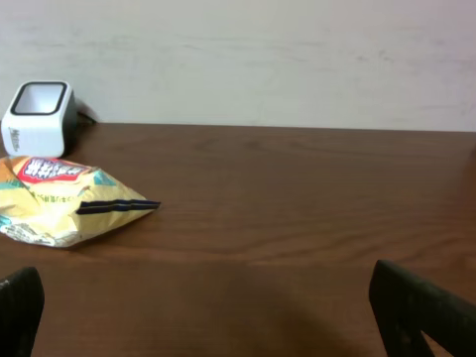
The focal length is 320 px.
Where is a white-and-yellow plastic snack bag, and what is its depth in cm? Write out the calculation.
Position in the image: (52, 201)
Edges: (38, 243), (50, 158)
Apparent size = √((50 - 38)² + (243 - 158)²) = 86 px
Actual size ≈ 9.4 cm
Distance = focal length · actual size / apparent size = 320 · 9.4 / 86 = 35.0 cm
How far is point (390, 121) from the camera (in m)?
0.605
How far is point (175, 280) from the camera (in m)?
0.303
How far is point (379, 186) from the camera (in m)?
0.444
